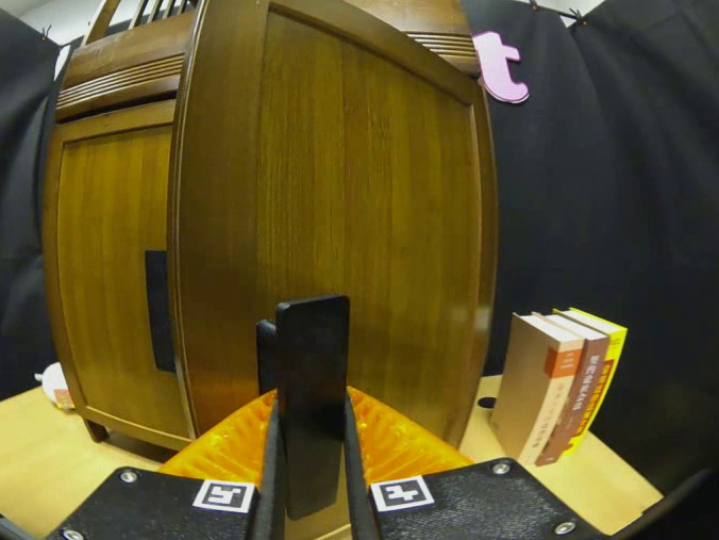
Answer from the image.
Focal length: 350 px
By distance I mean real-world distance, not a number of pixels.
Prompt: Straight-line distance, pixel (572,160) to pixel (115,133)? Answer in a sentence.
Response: The segment joining pixel (572,160) and pixel (115,133) has a length of 1073 mm.

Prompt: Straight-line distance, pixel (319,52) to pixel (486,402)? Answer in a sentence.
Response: The segment joining pixel (319,52) and pixel (486,402) has a length of 834 mm.

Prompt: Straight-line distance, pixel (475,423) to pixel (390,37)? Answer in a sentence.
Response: The segment joining pixel (475,423) and pixel (390,37) has a length of 764 mm.

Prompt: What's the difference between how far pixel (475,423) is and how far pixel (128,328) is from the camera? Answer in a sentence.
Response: From the camera, pixel (475,423) is more distant than pixel (128,328) by 301 mm.

